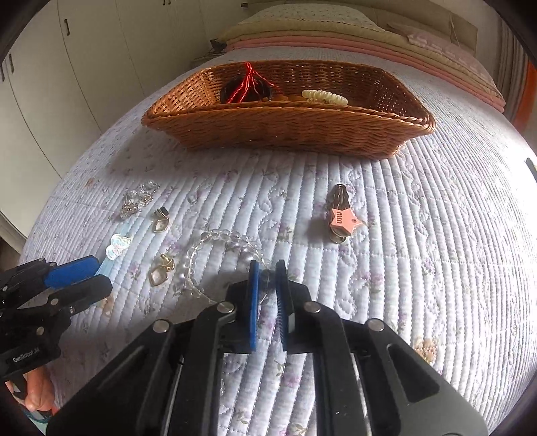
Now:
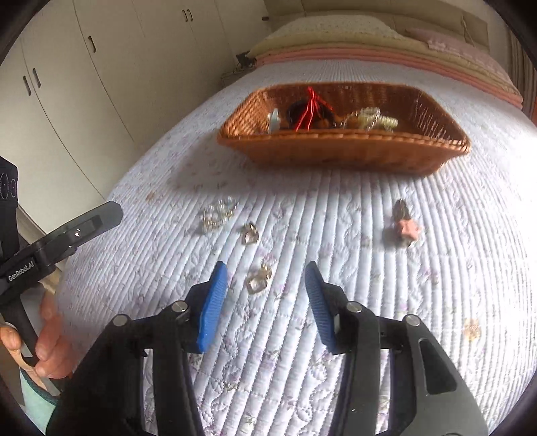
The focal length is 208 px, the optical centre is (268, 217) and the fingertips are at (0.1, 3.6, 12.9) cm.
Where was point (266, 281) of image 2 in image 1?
[166, 273]
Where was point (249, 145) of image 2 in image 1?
[170, 121]
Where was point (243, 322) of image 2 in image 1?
[143, 316]
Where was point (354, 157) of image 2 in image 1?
[283, 133]
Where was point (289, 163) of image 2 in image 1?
[217, 143]
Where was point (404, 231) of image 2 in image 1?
[336, 222]
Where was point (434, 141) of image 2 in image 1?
[385, 114]
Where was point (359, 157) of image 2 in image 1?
[289, 133]
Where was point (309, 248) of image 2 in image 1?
[217, 238]
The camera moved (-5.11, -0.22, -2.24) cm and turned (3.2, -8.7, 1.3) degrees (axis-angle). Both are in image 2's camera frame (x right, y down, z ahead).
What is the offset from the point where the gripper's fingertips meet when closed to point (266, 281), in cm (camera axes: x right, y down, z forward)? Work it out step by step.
Match in image 1: (166, 273)
Lens distortion: too large to triangulate
Estimated depth ~ 16.8 cm
Right of the camera = (x - centre x) * depth / focal length = (266 - 268) * 16.8 / 208 = -0.2 cm
Down from the camera = (y - centre y) * depth / focal length = (281 - 217) * 16.8 / 208 = 5.2 cm
Offset = (right, down, depth) - fingertips = (-0.2, 5.2, 16.8) - (0.1, 3.6, 12.9) = (-0.3, 1.6, 3.9) cm
Between the fingers? no
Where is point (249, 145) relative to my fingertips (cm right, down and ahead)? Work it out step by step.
Match in image 1: (170, 121)
Lens distortion: too large to triangulate
Estimated depth ~ 20.2 cm
Right of the camera ~ -1.9 cm
Down from the camera ~ -7.4 cm
Offset = (right, down, depth) - fingertips = (-1.9, -7.4, 20.2) - (0.1, 3.6, 12.9) = (-2.0, -11.0, 7.3) cm
Between the fingers? no
